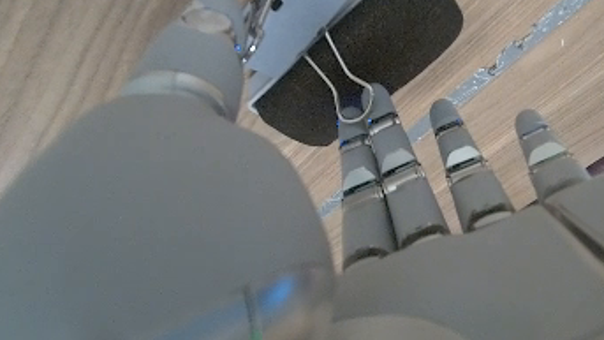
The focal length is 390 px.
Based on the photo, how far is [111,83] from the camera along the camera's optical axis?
0.717ft

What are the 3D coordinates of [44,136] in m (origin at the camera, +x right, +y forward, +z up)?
(-0.127, 0.239, 0.017)

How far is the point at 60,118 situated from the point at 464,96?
0.240m

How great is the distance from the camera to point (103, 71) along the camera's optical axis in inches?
8.35

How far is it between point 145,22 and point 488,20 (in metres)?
0.183

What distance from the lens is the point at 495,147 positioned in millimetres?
330

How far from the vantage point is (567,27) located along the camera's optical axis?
230 mm

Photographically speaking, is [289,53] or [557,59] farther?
[557,59]

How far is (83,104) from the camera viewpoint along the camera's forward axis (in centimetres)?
22.6

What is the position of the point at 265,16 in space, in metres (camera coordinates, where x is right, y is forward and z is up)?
(-0.012, 0.154, 0.054)

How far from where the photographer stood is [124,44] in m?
0.203

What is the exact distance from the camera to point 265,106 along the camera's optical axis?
211mm

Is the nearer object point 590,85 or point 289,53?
point 289,53

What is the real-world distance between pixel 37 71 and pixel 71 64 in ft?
0.044

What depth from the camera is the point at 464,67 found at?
24.5 cm

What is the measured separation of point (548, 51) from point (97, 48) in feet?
0.884

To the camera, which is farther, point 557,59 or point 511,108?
point 511,108

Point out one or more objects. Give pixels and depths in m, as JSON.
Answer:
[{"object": "clamp", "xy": [370, 41], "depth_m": 0.178}]
